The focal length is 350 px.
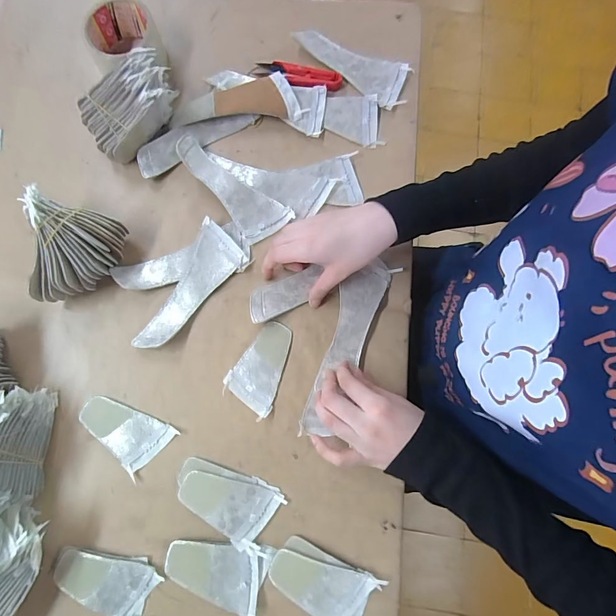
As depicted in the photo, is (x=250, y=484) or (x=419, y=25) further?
(x=419, y=25)

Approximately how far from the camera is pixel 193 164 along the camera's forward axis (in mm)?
420

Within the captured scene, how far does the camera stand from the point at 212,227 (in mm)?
413

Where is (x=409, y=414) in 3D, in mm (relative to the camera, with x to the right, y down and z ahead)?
(92, 99, 324)

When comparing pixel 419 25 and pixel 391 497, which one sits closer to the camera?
pixel 391 497

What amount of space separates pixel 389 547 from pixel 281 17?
65.8cm

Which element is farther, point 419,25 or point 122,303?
point 419,25

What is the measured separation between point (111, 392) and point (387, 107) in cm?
47.5

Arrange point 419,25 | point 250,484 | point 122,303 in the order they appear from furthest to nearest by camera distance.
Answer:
1. point 419,25
2. point 122,303
3. point 250,484

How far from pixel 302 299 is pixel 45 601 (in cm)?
39.4

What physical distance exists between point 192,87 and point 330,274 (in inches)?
12.50

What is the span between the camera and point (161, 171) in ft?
1.415

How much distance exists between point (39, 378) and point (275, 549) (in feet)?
1.017

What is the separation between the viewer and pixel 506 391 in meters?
0.264

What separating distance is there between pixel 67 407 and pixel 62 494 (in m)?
0.087

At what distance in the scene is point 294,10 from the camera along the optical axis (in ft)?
1.605

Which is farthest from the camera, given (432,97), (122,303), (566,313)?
(432,97)

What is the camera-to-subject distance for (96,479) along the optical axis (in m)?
0.346

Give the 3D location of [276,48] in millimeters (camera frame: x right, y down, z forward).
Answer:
(-45, -347, 486)

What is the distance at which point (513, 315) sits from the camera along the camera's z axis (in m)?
0.293

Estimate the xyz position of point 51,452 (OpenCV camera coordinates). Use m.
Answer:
(-0.269, 0.151, 0.348)

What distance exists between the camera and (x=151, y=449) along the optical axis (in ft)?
1.166

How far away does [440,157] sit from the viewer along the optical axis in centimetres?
133.7
